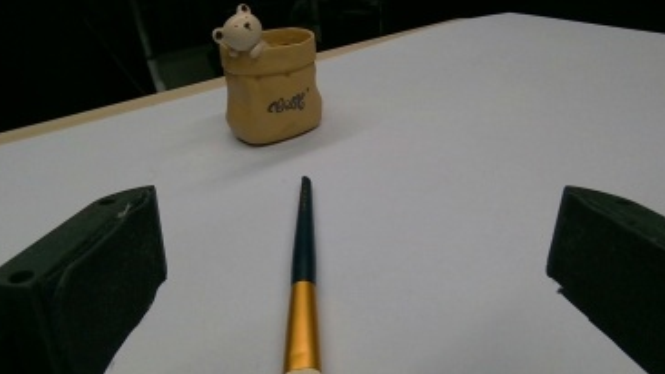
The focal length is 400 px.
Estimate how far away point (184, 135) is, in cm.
36.2
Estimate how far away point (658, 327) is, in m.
0.069
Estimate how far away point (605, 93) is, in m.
0.370
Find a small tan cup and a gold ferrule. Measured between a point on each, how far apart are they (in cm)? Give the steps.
Small tan cup: at (273, 95), depth: about 31.0 cm
Gold ferrule: at (304, 353), depth: about 16.2 cm
Gap across the image: about 14.9 cm
Depth gap = 31.0 - 16.2 = 14.8 cm
Straight-line distance = sqrt(gap across the image^2 + depth gap^2) = sqrt(14.9^2 + 14.8^2) = 21.0 cm
